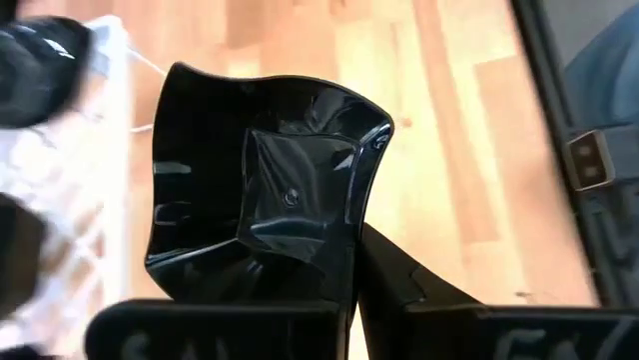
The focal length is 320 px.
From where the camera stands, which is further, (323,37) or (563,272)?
(323,37)

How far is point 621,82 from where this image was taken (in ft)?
0.984

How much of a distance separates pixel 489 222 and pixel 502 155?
2.62 inches

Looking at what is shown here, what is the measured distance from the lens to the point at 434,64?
0.345m

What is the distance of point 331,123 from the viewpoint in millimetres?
115

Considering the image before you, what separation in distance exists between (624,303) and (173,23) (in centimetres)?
58.6

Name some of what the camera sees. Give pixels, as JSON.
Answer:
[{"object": "glossy black mini plate", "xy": [265, 195]}]

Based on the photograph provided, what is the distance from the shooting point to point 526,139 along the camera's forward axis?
30.9cm

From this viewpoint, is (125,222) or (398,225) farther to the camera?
(398,225)

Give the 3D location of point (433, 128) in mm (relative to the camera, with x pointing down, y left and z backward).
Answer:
(-56, -114, -330)

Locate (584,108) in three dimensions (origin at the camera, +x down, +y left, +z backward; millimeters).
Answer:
(-71, -247, -302)

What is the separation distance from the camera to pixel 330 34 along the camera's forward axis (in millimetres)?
383

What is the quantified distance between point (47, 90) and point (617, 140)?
0.420m

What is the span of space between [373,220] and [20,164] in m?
0.314

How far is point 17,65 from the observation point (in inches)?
9.29

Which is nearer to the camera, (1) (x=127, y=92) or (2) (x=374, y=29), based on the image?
(1) (x=127, y=92)

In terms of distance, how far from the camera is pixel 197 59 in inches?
16.71

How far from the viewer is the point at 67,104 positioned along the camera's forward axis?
0.233m
